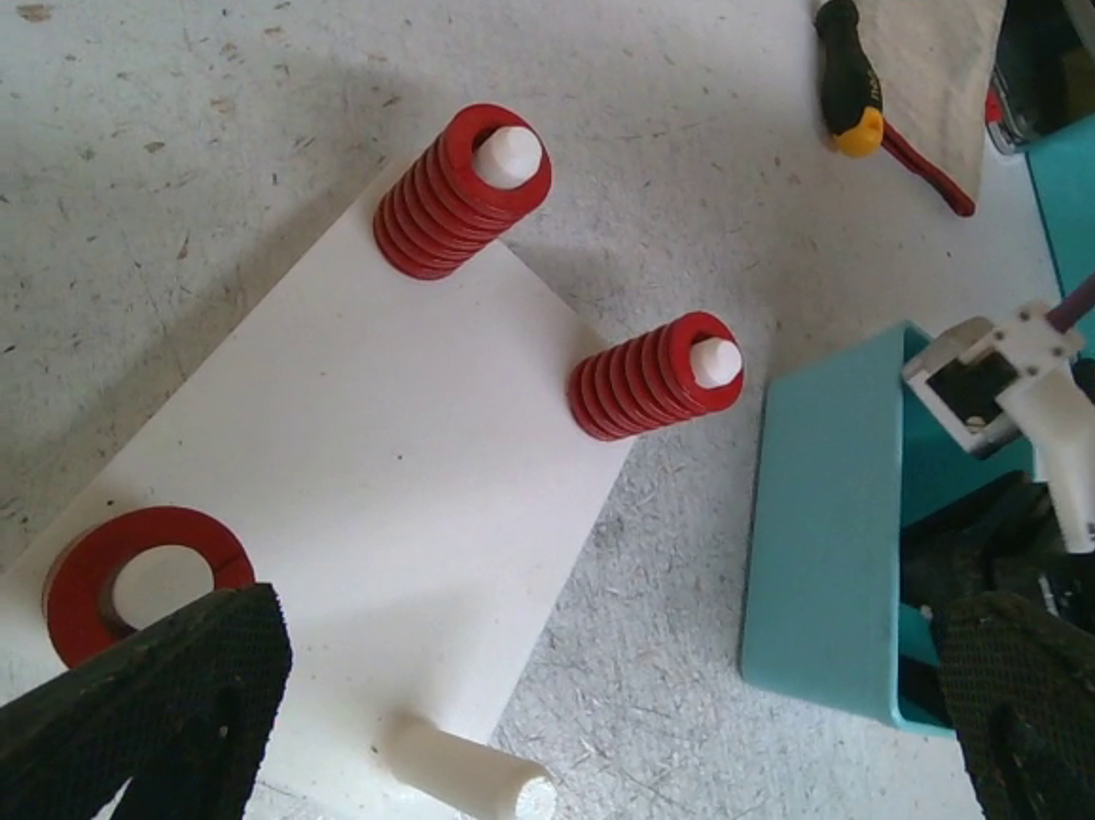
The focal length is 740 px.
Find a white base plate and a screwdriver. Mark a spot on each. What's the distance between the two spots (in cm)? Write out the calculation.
White base plate: pixel (381, 436), depth ≈ 20.6 cm
Screwdriver: pixel (853, 105), depth ≈ 40.2 cm
Difference across the image ≈ 25.5 cm
Depth difference = 40.2 − 20.6 = 19.6 cm
Distance = √(difference across the image² + depth difference²) = √(25.5² + 19.6²) = 32.2 cm
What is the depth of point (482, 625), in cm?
21.0
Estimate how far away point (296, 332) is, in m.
0.196
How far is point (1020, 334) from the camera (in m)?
0.232
